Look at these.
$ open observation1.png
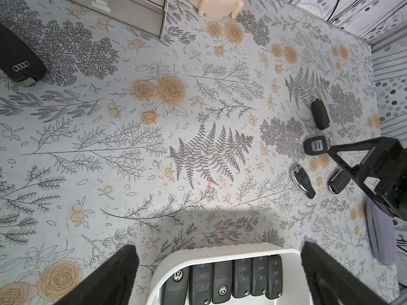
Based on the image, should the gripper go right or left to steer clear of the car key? left
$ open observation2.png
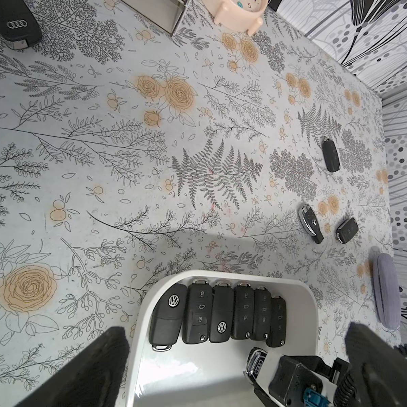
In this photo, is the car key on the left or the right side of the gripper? right
